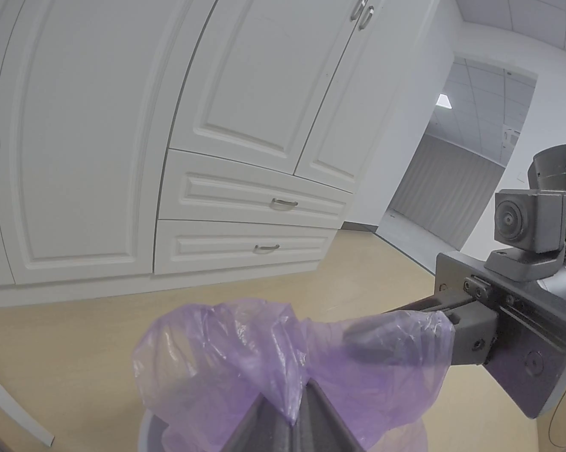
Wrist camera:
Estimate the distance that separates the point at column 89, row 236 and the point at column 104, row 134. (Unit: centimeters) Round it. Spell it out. twenty-five centimetres
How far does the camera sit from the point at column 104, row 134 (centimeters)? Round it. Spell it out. thirty-eight centimetres
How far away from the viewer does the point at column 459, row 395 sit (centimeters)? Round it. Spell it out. fifty-seven centimetres
